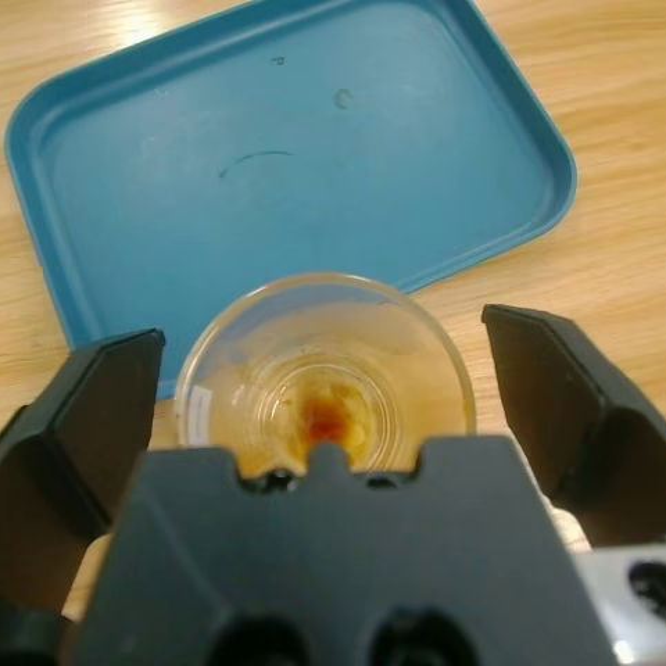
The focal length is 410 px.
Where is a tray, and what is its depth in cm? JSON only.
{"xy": [274, 139], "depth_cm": 20.3}
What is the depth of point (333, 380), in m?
0.18
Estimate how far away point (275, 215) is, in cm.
19.5
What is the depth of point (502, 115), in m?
0.20
